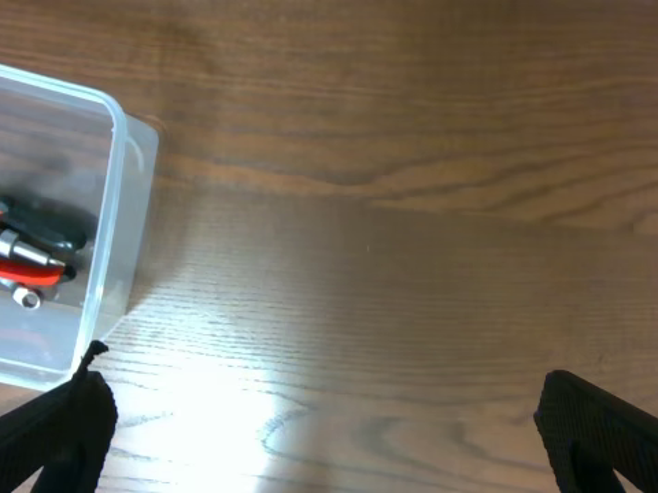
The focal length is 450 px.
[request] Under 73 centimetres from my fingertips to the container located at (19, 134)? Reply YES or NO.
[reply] YES.
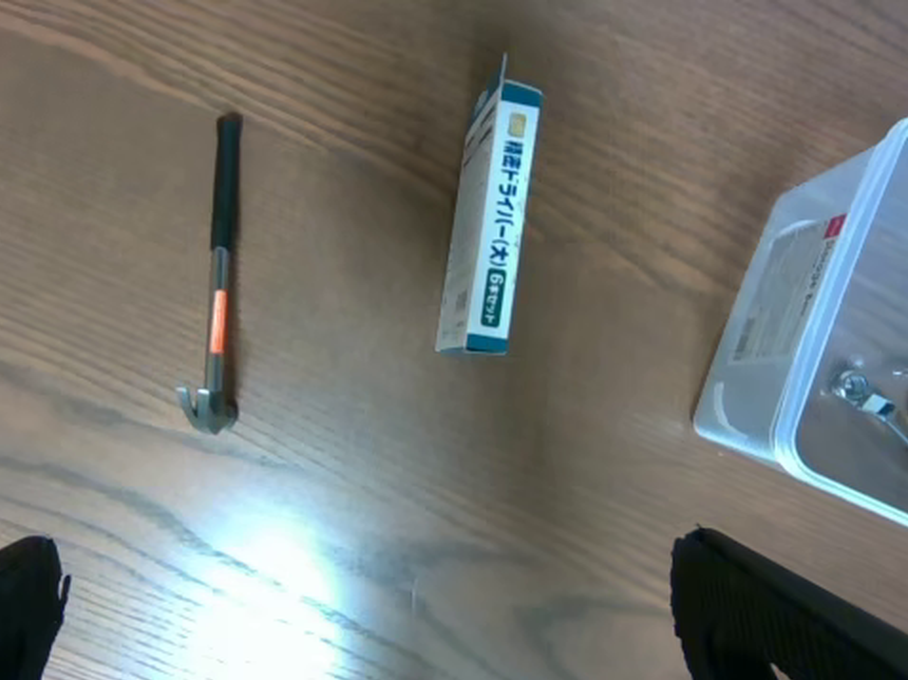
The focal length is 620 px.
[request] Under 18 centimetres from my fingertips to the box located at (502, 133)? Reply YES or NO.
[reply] NO.
